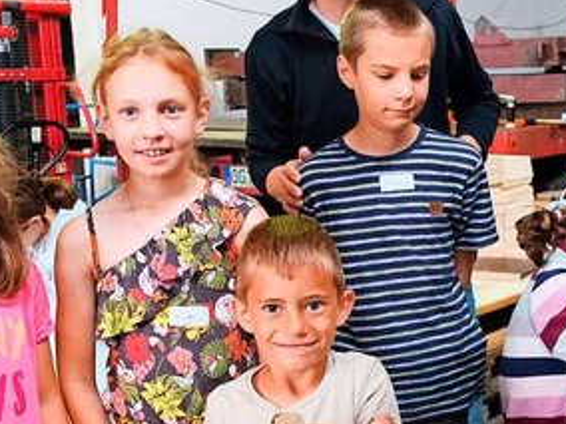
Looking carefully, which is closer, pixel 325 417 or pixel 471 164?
pixel 325 417

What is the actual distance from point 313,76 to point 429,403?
0.82 m

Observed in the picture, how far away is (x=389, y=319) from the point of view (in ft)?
5.97

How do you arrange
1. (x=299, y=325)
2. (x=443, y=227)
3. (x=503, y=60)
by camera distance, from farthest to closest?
1. (x=503, y=60)
2. (x=443, y=227)
3. (x=299, y=325)

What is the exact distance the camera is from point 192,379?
171 centimetres

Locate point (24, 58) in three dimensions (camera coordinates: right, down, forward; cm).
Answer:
(-167, -99, 625)

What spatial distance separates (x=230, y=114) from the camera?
22.3 ft

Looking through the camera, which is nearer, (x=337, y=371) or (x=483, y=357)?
(x=337, y=371)

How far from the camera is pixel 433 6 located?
225cm

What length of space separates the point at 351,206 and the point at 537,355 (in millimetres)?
542

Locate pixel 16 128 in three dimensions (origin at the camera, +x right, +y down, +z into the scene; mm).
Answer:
(-1504, -469, 5438)

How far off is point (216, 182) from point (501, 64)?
3.90 metres

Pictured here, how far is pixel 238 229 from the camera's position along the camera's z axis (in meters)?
1.78

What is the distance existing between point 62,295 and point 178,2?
5.99 meters

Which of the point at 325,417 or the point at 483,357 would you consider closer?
the point at 325,417

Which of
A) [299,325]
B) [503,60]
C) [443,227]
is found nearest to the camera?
[299,325]

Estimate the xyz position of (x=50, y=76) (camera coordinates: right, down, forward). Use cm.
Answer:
(-153, -89, 634)

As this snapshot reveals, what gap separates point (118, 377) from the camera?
1752 millimetres

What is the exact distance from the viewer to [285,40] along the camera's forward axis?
86.5 inches

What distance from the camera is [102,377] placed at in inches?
105

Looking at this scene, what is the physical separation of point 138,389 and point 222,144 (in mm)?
3893

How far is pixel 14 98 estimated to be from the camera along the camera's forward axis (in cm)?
626

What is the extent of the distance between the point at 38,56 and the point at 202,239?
4.93 meters
